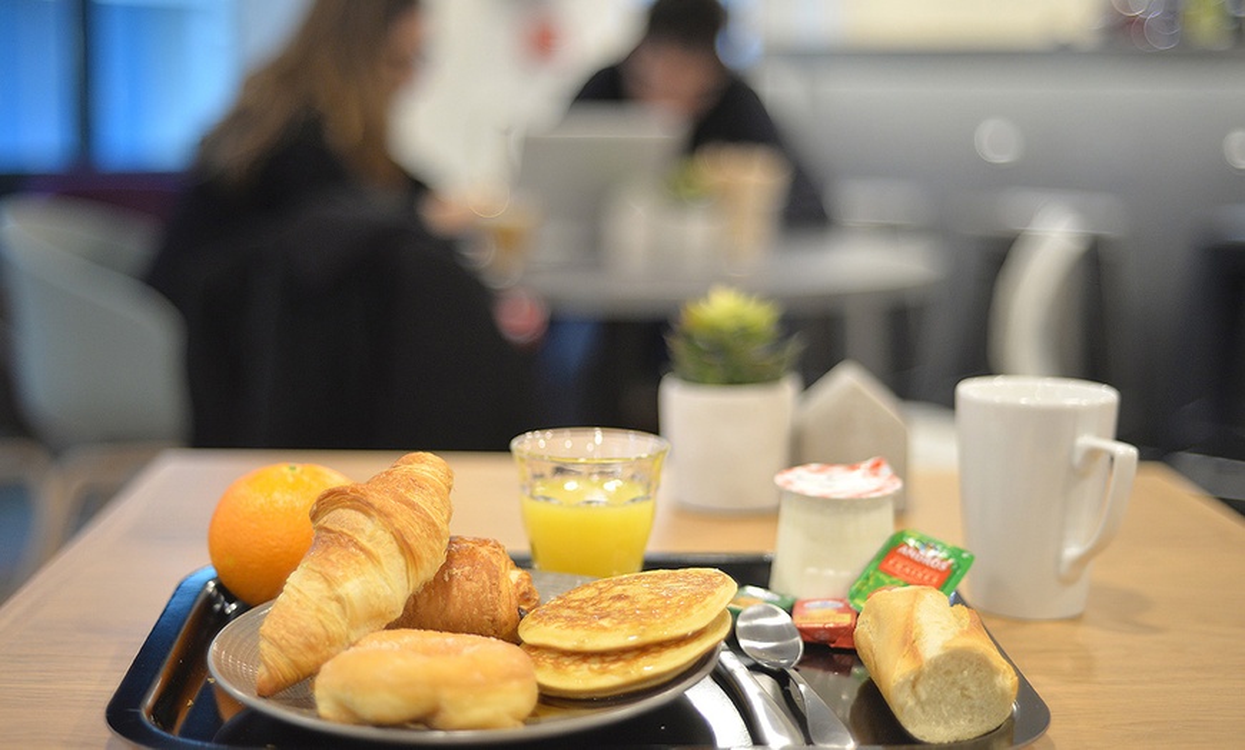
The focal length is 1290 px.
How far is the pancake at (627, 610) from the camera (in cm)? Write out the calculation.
Endpoints: (517, 629), (736, 592)
Physical size ~ 11.9 cm
Size in the image = sqrt((736 - 517)**2 + (629 - 592)**2) = 222 px
Depth = focal length * physical size / size in the image = 1290 * 11.9 / 222 = 69.1 cm
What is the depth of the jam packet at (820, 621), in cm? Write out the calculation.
Endpoints: (792, 616), (857, 616)
Physical size ~ 4.0 cm
Size in the image = 857 - 792 = 65 px
Depth = focal length * physical size / size in the image = 1290 * 4.0 / 65 = 79.4 cm
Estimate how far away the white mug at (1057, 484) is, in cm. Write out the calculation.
Endpoints: (1042, 376), (1042, 621)
Physical size ~ 16.8 cm
Size in the image = 621 - 376 = 245 px
Depth = focal length * physical size / size in the image = 1290 * 16.8 / 245 = 88.5 cm
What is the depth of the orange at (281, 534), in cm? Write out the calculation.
Endpoints: (318, 464), (236, 598)
Physical size ~ 10.5 cm
Size in the image = sqrt((318 - 236)**2 + (598 - 464)**2) = 157 px
Depth = focal length * physical size / size in the image = 1290 * 10.5 / 157 = 86.3 cm
